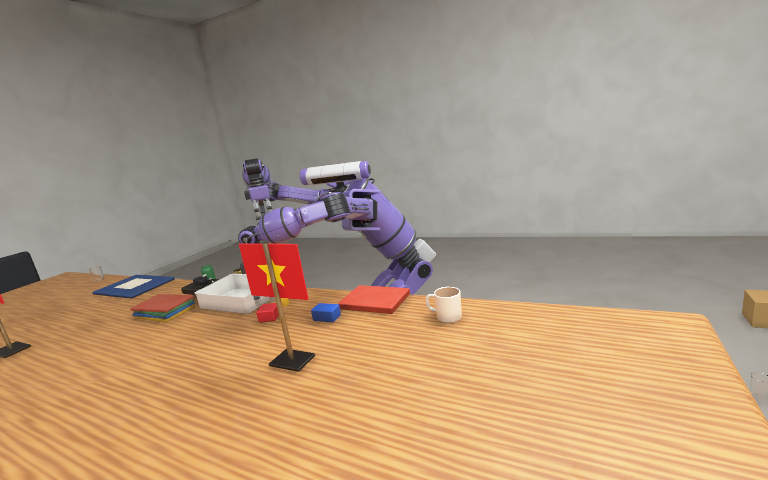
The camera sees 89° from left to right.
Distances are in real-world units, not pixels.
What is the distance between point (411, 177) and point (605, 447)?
4373 mm

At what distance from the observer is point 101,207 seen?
459.1cm

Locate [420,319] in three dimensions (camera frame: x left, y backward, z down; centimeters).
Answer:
(-12.8, -138.2, 28.0)

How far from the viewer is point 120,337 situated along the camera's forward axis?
1585 millimetres

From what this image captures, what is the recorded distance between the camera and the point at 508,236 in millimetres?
4681

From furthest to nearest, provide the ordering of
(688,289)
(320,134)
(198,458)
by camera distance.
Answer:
(320,134) → (688,289) → (198,458)

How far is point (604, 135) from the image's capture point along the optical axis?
3950mm

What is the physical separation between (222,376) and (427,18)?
14.229ft

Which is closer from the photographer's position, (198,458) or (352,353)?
(198,458)

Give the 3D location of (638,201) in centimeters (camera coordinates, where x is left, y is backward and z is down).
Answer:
(-259.3, -400.0, -39.2)

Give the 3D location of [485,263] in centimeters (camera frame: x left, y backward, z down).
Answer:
(-102.5, -396.4, 23.7)

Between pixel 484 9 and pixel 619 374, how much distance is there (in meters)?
4.14

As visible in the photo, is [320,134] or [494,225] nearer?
[494,225]

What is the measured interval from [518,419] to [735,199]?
4.15m

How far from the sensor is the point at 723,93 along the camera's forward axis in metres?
3.47

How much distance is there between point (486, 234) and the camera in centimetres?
478.9

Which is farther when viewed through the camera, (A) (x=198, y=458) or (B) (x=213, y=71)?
(B) (x=213, y=71)

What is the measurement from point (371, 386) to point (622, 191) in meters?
3.98

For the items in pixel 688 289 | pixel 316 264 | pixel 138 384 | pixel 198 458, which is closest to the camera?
pixel 198 458

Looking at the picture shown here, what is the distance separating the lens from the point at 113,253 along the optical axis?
15.447 ft

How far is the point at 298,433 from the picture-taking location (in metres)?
0.93

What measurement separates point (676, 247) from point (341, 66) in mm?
4160

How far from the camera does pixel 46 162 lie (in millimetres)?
4118
